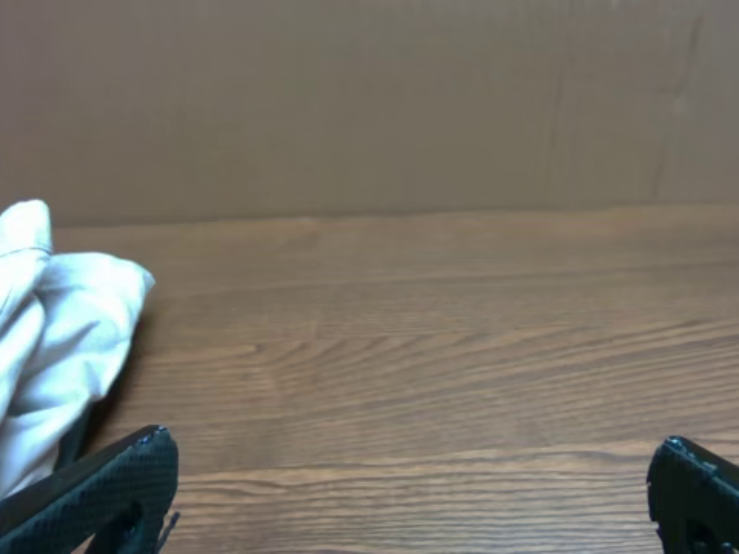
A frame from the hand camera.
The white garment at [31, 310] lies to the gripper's left.
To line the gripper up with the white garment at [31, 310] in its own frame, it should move 9.0 inches left and 2.9 inches down.
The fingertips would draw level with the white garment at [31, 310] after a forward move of 7.2 inches.
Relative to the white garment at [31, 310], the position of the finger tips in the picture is lower.
